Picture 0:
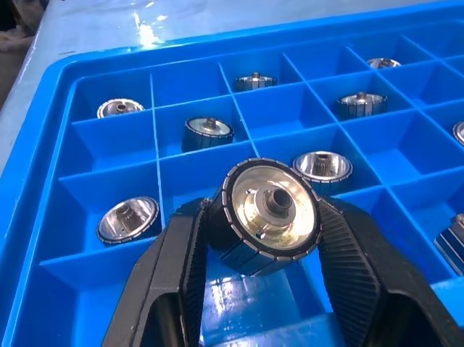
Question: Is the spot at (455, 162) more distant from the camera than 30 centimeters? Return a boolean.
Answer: false

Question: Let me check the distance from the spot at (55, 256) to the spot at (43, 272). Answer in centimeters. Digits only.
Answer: 1.1

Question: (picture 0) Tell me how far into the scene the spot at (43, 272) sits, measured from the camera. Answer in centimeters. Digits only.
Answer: 10.6

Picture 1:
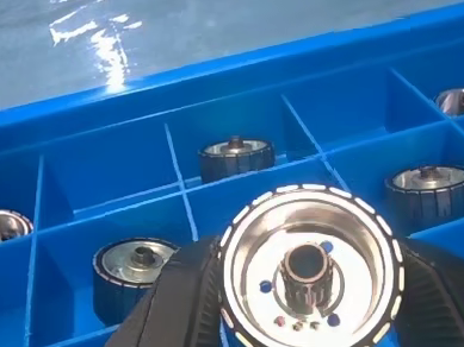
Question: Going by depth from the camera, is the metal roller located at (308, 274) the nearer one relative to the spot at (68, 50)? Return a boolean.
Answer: true

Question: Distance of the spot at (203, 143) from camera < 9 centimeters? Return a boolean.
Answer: false

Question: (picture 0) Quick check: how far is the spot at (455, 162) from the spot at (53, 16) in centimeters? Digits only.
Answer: 48.7

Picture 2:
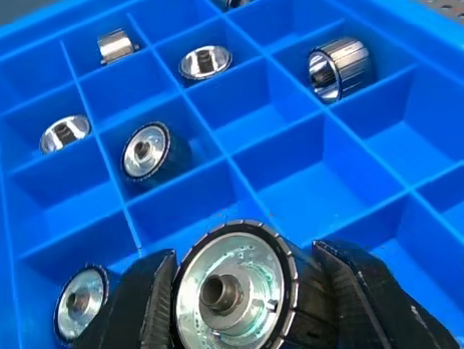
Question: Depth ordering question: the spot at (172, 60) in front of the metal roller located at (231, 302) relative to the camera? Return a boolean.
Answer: false

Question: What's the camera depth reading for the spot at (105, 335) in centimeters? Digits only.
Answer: 6.6

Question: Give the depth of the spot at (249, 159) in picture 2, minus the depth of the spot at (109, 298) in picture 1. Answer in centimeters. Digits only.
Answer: 3.2

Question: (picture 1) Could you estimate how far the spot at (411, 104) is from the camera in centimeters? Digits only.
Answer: 20.2

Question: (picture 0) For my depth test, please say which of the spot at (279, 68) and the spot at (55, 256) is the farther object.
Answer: spot at (279, 68)

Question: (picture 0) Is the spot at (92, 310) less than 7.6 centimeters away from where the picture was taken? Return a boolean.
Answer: false

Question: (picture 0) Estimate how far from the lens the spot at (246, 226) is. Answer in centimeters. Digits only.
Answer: 8.4

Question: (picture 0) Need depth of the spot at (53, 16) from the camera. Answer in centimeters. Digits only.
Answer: 39.9

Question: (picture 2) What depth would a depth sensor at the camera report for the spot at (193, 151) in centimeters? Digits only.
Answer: 22.0

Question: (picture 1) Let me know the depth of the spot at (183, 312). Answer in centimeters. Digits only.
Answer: 7.0

